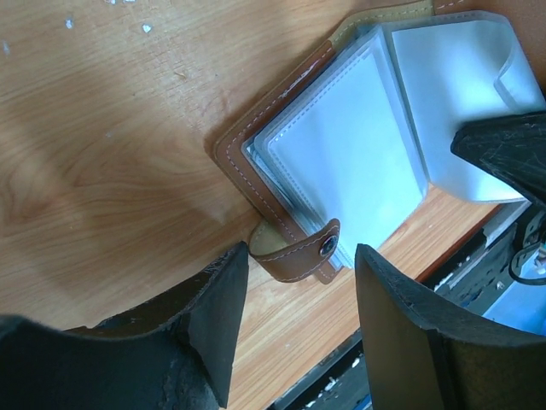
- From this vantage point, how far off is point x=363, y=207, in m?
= 0.164
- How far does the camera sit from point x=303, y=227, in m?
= 0.153
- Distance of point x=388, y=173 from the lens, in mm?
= 162
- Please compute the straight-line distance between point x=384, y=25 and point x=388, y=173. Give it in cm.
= 6.1
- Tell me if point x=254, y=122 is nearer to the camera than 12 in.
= Yep.
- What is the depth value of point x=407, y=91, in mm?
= 146
